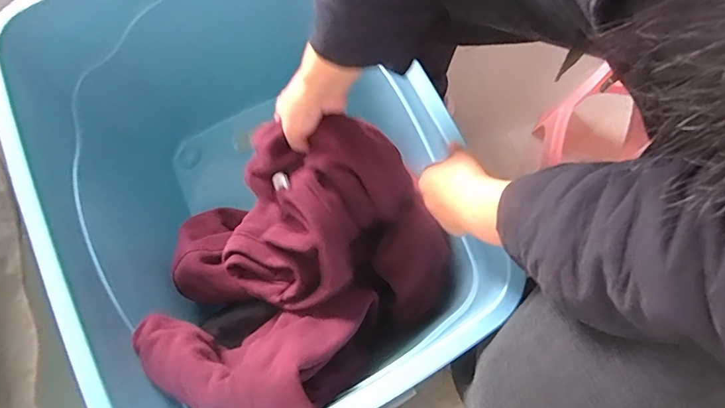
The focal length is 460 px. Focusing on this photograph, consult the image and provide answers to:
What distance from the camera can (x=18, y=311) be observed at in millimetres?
575

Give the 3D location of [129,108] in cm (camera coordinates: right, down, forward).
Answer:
(-40.0, -16.5, 82.3)

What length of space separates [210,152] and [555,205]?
0.808m

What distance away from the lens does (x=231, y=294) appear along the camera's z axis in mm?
684

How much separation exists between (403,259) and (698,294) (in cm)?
41.2

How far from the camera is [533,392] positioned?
1.121 ft

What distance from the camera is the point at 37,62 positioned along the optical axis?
2.184ft

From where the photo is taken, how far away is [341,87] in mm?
497

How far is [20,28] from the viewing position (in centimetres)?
62.7

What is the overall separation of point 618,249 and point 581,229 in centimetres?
2.7

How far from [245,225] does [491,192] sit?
0.394 metres

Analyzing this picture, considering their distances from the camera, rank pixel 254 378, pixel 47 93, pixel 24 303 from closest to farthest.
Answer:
pixel 254 378 → pixel 24 303 → pixel 47 93

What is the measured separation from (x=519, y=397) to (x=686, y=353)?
4.81 inches

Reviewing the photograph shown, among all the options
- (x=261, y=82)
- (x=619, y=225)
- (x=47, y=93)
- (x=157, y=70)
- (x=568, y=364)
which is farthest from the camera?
(x=261, y=82)

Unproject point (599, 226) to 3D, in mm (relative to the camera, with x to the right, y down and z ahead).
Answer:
(155, 15, 288)

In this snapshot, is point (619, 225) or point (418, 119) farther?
point (418, 119)

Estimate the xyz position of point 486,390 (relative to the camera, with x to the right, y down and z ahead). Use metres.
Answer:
(0.106, 0.159, 0.379)

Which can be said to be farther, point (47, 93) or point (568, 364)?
point (47, 93)

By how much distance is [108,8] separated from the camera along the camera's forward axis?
0.677m

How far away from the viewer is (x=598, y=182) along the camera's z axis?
0.991 ft

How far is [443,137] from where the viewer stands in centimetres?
51.7

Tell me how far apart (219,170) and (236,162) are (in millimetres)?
40

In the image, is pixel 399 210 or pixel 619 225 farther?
pixel 399 210
